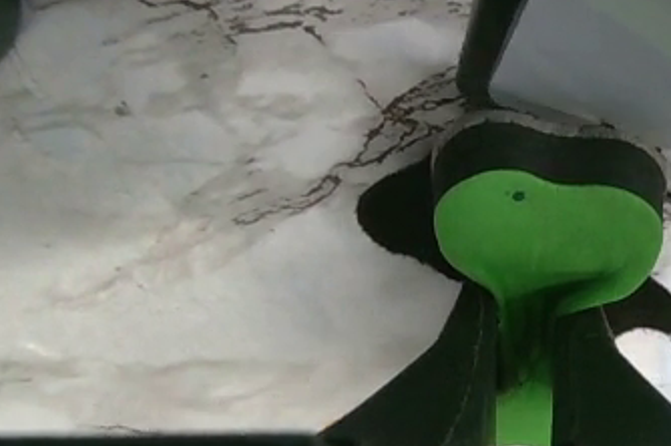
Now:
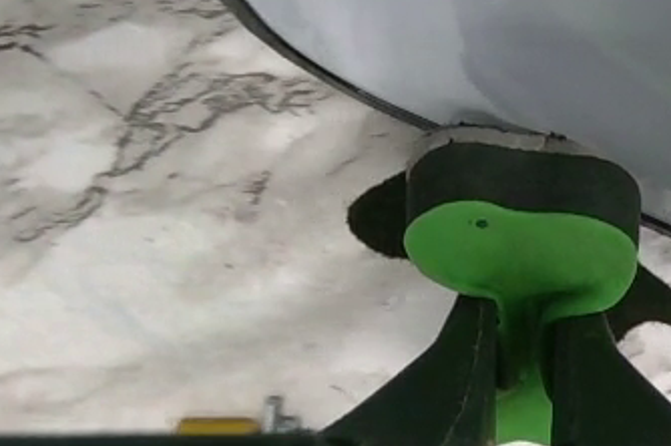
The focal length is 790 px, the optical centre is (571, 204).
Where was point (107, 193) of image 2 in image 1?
[341, 184]
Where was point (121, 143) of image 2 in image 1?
[370, 135]
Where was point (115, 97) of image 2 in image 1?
[379, 89]
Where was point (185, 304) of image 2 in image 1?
[383, 303]
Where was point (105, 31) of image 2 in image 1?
[390, 23]
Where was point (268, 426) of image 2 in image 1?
hidden
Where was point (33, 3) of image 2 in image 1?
out of view
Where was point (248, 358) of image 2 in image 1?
hidden
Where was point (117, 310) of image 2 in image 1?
[313, 304]
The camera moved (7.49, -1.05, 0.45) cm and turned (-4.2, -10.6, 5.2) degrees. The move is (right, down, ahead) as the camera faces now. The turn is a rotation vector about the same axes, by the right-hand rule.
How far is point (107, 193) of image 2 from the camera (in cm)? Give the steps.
Same point in image 1: (341, 184)
Lens distortion: small
Without the rotation = (341, 184) rotated by (4.2, 10.6, -5.2) degrees = (489, 141)
Shift in x = 489 - 107 = 382 px
Pixels from centre = 489 - 571 = -82 px
Depth = (focal length · move right - pixels from centre · move ahead) / shift = (790 · 7.49 - (-82) · 0.45) / 382 = (5917.1 - (-36.9)) / 382 = 5954 / 382 = 15.6 cm
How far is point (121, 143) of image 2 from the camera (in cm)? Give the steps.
Same point in image 1: (370, 135)
Lens distortion: small
Without the rotation = (370, 135) rotated by (4.2, 10.6, -5.2) degrees = (511, 91)
Shift in x = 511 - 121 = 390 px
Pixels from centre = 511 - 571 = -60 px
Depth = (focal length · move right - pixels from centre · move ahead) / shift = (790 · 7.49 - (-60) · 0.45) / 390 = (5917.1 - (-27)) / 390 = 5944.1 / 390 = 15.2 cm
